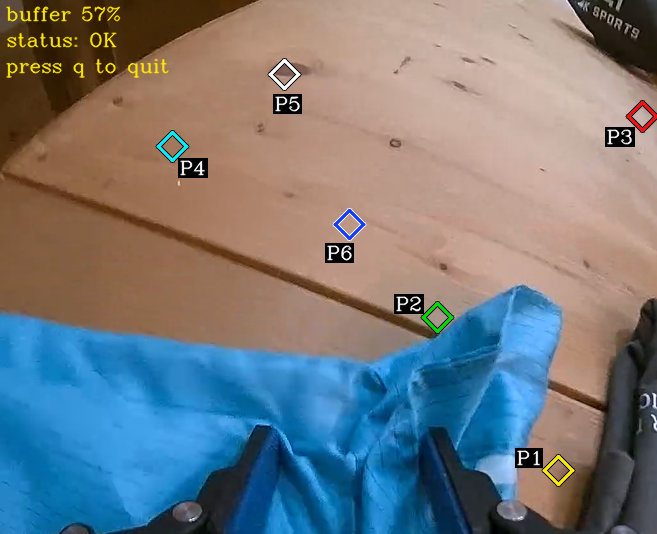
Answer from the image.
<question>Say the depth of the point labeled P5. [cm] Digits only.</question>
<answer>27.4</answer>
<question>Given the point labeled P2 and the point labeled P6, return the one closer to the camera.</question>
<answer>point labeled P2</answer>
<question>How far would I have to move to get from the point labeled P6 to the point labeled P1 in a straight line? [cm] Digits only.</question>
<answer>14.1</answer>
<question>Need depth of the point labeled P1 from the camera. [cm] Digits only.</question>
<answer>12.1</answer>
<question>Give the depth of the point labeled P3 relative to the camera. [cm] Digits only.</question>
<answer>40.8</answer>
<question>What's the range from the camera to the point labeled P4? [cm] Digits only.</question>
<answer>21.1</answer>
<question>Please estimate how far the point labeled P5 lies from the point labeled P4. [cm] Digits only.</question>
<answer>11.2</answer>
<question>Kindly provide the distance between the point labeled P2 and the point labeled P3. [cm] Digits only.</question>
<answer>53.9</answer>
